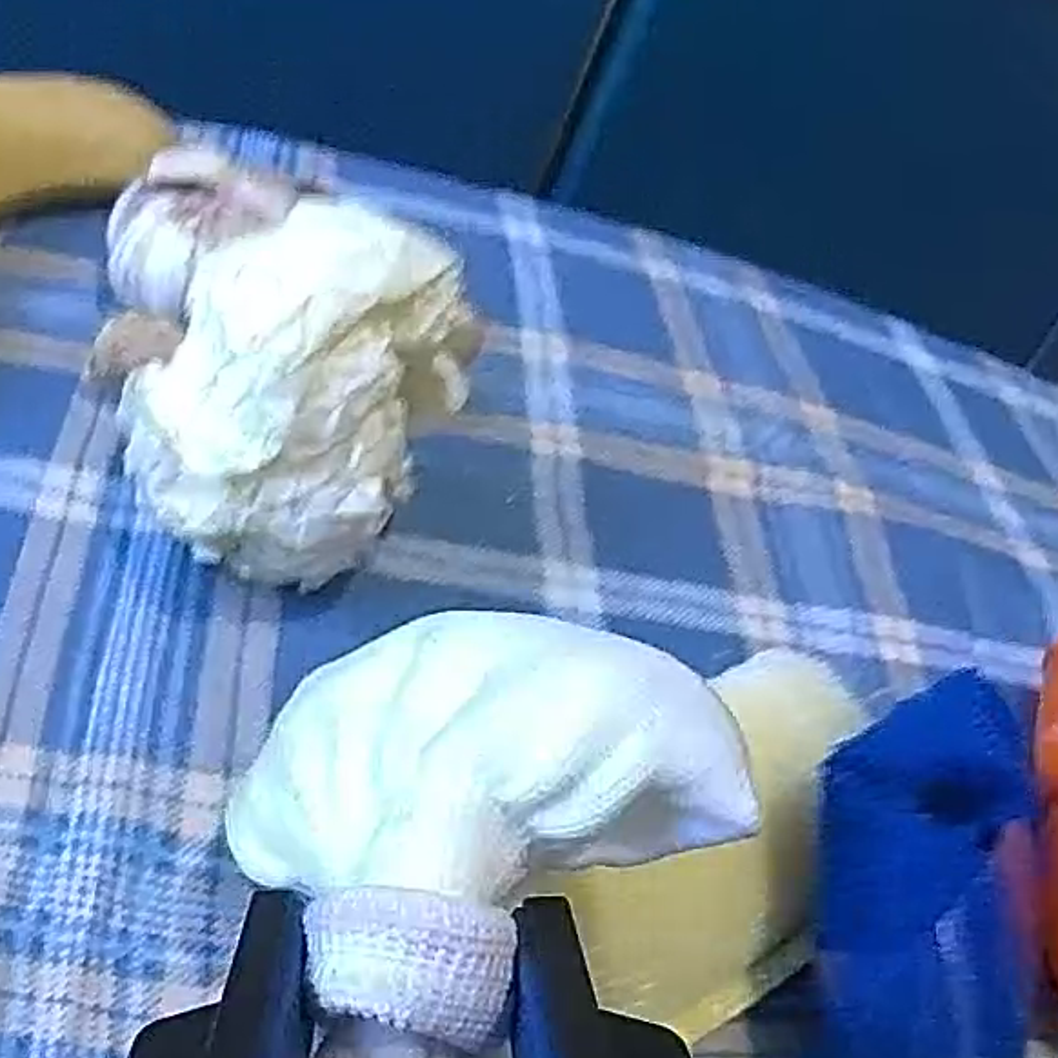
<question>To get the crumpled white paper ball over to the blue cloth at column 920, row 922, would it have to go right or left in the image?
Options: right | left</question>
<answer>right</answer>
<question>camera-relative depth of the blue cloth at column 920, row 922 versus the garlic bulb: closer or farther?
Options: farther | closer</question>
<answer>closer</answer>
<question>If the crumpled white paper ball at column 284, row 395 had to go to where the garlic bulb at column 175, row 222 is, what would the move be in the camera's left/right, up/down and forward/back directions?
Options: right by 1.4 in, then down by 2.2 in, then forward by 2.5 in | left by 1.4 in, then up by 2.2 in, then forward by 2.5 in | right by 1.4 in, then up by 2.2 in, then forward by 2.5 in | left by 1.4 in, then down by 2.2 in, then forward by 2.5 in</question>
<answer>left by 1.4 in, then up by 2.2 in, then forward by 2.5 in</answer>
